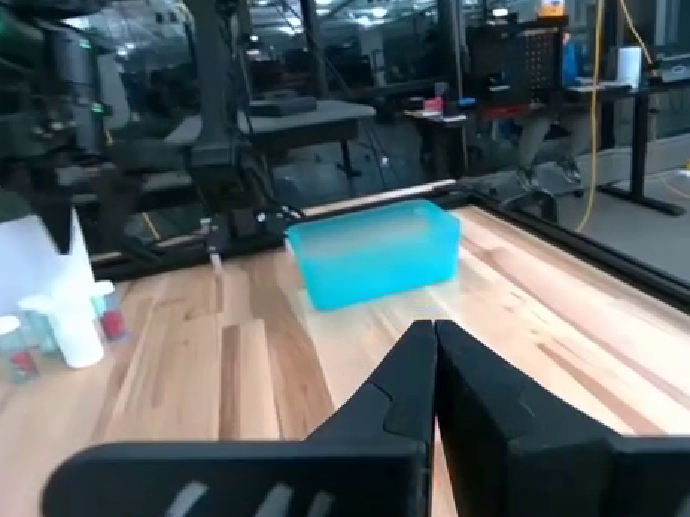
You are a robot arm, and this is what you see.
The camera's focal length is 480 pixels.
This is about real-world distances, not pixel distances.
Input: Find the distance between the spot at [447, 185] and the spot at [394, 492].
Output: 0.831 meters
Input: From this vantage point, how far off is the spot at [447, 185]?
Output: 0.833 meters
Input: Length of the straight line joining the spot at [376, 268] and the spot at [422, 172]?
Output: 3.322 meters
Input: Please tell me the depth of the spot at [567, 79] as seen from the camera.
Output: 2.422 meters
